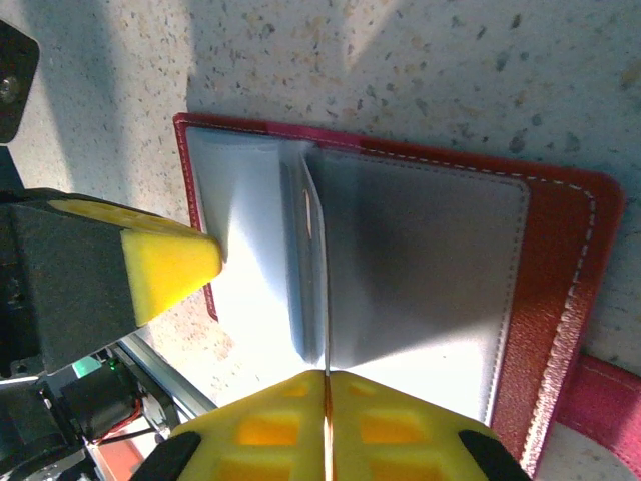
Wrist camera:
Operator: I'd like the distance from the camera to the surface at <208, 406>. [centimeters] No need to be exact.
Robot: 29 centimeters
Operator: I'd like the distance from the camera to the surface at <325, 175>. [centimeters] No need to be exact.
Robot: 12 centimeters
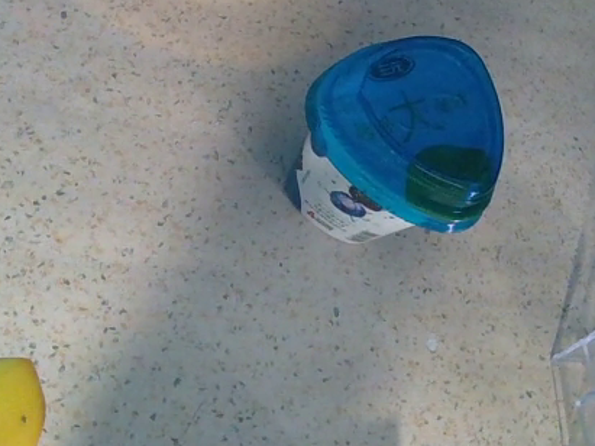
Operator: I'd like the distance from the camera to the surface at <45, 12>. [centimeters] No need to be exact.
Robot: 32 centimeters
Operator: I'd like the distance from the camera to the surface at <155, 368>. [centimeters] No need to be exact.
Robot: 29 centimeters
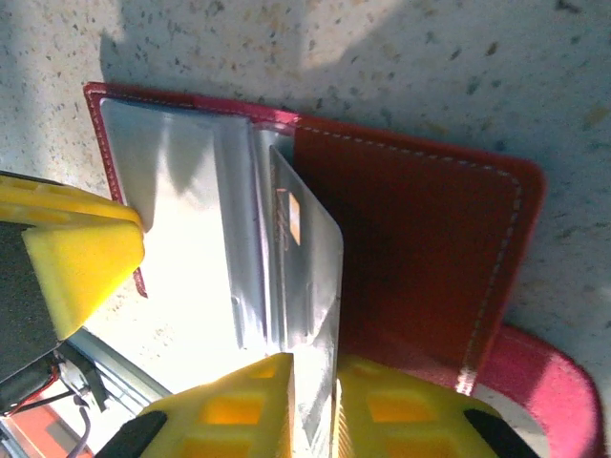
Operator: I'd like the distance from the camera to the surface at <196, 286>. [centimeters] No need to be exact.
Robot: 15 centimeters
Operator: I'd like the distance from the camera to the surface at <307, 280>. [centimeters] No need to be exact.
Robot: 10 centimeters
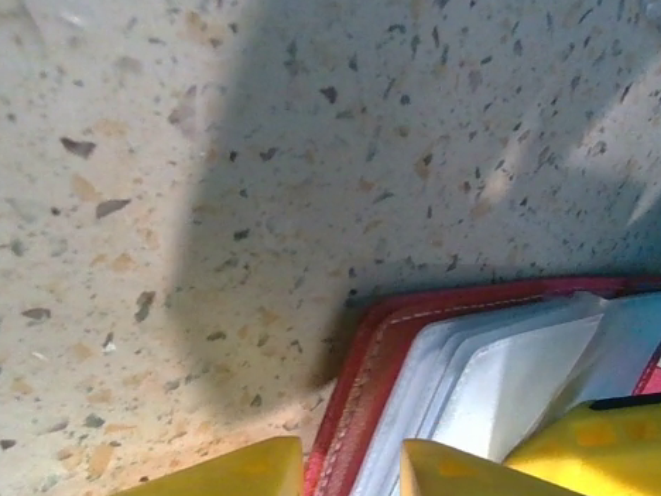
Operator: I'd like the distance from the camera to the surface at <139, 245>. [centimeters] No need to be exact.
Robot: 7 centimeters
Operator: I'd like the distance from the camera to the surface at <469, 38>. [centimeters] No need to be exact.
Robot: 8 centimeters
